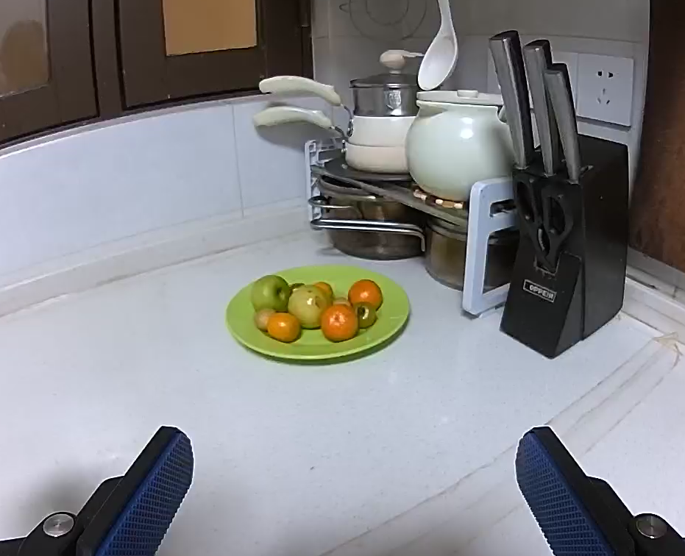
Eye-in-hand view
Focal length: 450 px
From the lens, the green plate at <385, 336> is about 481 mm away.
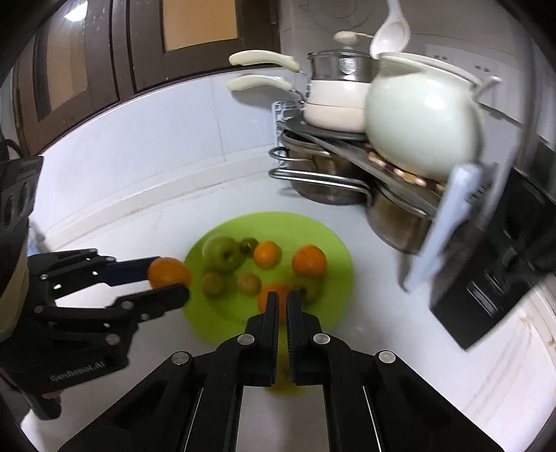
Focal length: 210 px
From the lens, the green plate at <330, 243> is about 285 mm away.
